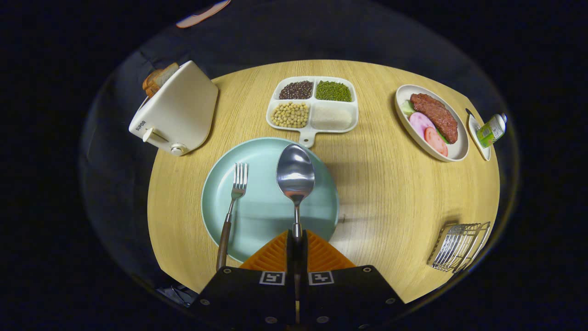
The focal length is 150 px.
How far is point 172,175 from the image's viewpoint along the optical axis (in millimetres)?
284

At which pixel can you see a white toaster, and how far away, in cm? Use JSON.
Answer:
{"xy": [177, 110], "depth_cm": 17.8}

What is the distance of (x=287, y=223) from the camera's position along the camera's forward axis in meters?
0.21

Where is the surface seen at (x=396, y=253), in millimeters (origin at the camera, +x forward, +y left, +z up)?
(170, -163, -156)

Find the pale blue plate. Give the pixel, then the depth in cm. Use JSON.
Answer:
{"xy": [261, 216], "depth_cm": 22.0}

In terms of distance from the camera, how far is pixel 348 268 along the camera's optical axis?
67 mm

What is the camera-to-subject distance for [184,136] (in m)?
0.23

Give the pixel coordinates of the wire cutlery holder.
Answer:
(459,246)

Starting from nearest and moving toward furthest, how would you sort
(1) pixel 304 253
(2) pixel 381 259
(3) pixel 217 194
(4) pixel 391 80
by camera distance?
(1) pixel 304 253
(2) pixel 381 259
(3) pixel 217 194
(4) pixel 391 80

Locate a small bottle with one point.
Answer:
(491,130)

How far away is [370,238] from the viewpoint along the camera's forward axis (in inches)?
7.48

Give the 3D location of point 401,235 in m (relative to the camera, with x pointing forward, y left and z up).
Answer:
(0.180, -0.169, -0.118)

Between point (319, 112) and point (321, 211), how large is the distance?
193 millimetres

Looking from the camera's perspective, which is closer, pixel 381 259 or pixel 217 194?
pixel 381 259

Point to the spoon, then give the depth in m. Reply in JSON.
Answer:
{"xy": [295, 177], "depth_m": 0.159}

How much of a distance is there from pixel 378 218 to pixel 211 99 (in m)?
0.47

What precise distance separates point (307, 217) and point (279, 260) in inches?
4.78

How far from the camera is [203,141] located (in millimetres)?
280

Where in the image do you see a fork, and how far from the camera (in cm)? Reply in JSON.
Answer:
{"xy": [232, 207], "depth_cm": 21.1}

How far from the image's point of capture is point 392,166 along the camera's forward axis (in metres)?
0.21

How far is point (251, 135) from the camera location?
0.28m

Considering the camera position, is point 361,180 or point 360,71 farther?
point 360,71

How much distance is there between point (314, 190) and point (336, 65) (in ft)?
1.31
